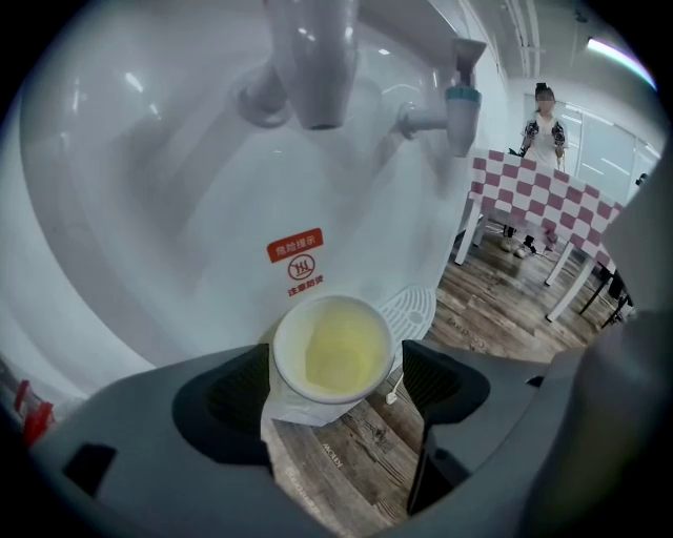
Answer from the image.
<question>depth of the surface at [235, 205]
(in cm)</question>
<answer>5.4</answer>
<question>Which one is more in the foreground, the surface at [436, 222] or the surface at [258, 293]?</question>
<answer>surface at [258, 293]</answer>
<question>depth of the surface at [355, 262]
(in cm)</question>
<answer>11.2</answer>
<question>From the camera, how far is the surface at [467, 215] in cm?</question>
<answer>87.4</answer>
